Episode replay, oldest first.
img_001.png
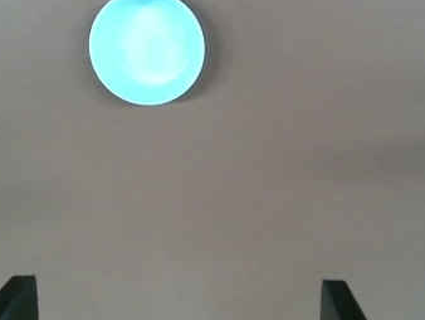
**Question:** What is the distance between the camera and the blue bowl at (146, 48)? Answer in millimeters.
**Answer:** 536 millimetres

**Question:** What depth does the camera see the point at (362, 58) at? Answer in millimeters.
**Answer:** 535 millimetres

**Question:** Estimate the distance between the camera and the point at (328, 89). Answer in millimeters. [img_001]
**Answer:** 548 millimetres

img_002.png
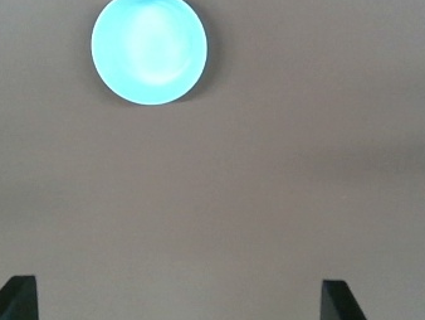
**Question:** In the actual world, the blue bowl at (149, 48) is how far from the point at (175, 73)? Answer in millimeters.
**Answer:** 41 millimetres

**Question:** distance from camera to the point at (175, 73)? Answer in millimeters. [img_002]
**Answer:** 542 millimetres

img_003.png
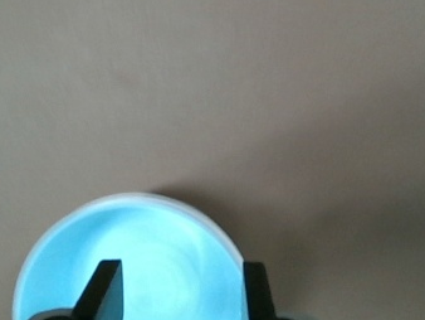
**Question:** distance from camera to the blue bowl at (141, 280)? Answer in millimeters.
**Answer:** 287 millimetres

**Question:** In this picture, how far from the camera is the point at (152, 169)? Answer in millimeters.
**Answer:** 290 millimetres

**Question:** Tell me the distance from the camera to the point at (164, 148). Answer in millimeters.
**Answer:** 288 millimetres

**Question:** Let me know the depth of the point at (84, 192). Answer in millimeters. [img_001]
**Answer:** 597 millimetres

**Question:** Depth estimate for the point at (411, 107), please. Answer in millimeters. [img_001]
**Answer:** 554 millimetres

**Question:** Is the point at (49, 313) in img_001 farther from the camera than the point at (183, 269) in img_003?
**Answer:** yes

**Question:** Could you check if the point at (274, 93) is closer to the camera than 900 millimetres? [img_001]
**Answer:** yes

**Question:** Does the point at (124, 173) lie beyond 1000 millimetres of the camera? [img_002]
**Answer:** no

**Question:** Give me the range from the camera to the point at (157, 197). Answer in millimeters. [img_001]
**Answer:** 598 millimetres

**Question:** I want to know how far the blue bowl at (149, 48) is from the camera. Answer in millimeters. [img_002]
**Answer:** 536 millimetres

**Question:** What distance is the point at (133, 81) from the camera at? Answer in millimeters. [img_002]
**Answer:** 544 millimetres

